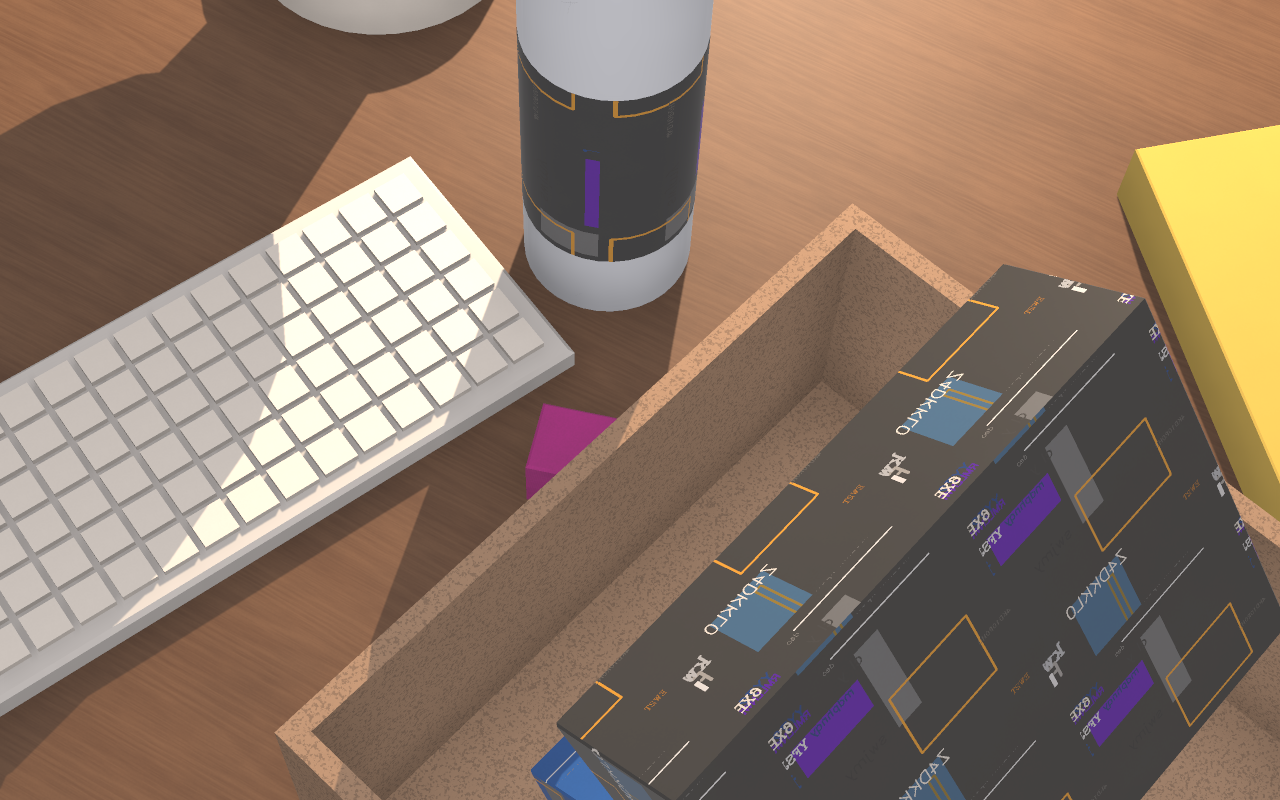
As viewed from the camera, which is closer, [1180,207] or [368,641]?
[368,641]

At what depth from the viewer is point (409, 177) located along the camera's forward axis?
2.942 ft

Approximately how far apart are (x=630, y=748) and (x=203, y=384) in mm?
346

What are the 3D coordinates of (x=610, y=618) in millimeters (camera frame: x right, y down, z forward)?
(-12, 89, 803)

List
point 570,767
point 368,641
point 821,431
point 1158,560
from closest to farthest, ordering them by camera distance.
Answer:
point 1158,560
point 570,767
point 368,641
point 821,431

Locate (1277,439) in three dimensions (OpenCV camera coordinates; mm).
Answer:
(265, 16, 817)

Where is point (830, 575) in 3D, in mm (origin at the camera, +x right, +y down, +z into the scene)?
(56, 51, 575)

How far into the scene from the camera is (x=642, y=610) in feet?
2.643

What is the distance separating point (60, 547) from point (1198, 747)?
1.524ft

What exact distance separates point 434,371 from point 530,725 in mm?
161

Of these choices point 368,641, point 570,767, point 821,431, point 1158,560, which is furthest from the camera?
point 821,431

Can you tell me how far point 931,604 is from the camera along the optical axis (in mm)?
578

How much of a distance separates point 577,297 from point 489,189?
0.076 meters

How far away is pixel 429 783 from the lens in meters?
0.766

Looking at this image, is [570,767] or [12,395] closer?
[570,767]

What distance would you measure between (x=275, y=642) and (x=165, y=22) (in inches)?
13.14

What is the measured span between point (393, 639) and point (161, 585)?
0.538ft

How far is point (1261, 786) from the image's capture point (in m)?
0.777

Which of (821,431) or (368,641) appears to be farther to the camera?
(821,431)

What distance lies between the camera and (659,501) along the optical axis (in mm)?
791

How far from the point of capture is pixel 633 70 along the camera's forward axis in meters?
0.736

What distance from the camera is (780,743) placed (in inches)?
21.87

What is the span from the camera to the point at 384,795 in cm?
75.8
